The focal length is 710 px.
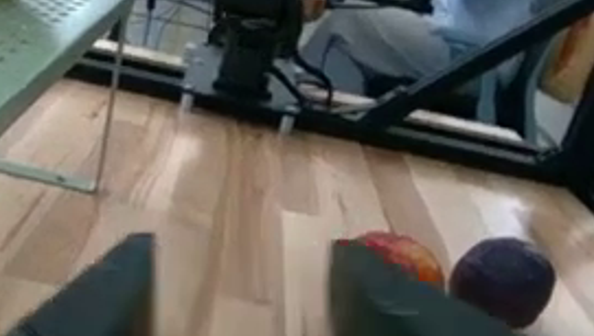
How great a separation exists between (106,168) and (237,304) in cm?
19.0

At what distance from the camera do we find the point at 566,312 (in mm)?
541

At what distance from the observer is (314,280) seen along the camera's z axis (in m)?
0.487

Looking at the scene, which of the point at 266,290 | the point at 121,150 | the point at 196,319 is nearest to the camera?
the point at 196,319

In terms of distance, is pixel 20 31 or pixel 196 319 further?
pixel 196 319

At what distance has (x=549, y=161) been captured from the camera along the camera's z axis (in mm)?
787

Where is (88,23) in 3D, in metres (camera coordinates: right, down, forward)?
(-0.106, -0.074, 0.349)

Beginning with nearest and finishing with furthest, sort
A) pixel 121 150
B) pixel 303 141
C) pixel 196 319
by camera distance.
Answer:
1. pixel 196 319
2. pixel 121 150
3. pixel 303 141

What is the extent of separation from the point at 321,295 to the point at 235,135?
0.877ft

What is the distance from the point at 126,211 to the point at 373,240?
178 mm

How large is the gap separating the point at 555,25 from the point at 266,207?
358 millimetres

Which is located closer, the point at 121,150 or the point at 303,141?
the point at 121,150

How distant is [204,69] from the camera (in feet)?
2.632

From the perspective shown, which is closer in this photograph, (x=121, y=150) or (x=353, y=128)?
(x=121, y=150)

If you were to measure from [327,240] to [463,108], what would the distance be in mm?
413

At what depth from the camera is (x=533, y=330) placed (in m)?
0.503

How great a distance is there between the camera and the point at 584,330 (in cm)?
52.4

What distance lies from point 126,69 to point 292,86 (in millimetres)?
184

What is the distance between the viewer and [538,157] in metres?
0.804

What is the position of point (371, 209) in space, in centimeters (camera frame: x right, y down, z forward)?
(5.9, 3.5, 61.9)

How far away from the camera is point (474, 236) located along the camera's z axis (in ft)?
2.058

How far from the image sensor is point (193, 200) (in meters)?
0.546

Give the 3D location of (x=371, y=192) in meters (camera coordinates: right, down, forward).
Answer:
(0.063, 0.021, 0.656)
